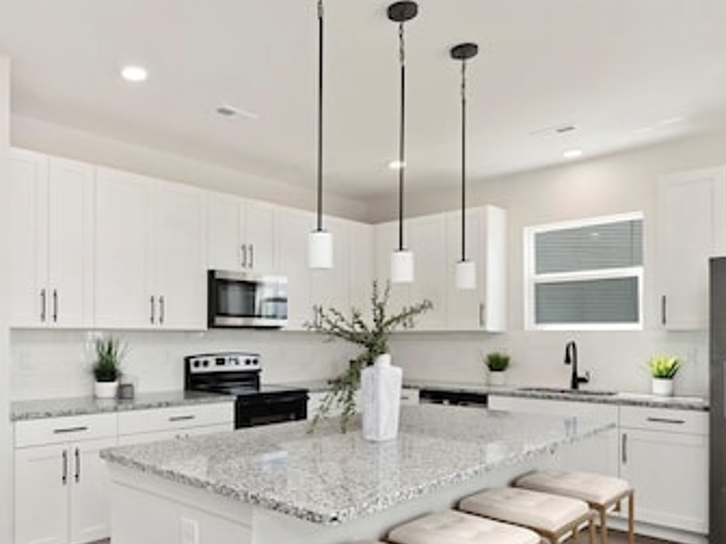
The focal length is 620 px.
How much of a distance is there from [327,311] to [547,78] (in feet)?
8.91

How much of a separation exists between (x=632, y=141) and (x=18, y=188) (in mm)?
4132

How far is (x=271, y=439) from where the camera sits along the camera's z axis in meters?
2.44

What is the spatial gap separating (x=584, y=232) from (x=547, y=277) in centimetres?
45

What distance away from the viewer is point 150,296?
13.4ft

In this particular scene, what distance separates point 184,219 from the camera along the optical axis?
4370mm

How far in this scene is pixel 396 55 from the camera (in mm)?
3247

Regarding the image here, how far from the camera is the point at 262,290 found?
4.84m

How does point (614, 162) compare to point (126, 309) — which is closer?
point (126, 309)

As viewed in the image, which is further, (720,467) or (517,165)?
(517,165)

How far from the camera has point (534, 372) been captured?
5360 millimetres

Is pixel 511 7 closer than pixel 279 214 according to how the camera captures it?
Yes

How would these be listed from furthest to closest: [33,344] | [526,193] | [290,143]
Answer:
1. [526,193]
2. [290,143]
3. [33,344]

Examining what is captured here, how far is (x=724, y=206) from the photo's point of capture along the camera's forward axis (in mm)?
4394

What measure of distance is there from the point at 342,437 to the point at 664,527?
2775mm

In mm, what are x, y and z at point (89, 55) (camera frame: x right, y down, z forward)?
(-1383, -1083, 3060)

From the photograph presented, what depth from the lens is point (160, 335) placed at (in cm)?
447

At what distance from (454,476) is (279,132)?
3.05 meters

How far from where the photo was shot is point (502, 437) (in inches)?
104

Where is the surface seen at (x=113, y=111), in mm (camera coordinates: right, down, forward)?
(-1575, -1001, 3801)

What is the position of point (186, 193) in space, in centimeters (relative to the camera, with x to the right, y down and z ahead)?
(-129, -56, 439)

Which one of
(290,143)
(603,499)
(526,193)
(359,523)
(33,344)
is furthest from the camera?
(526,193)

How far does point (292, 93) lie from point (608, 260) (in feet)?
9.53
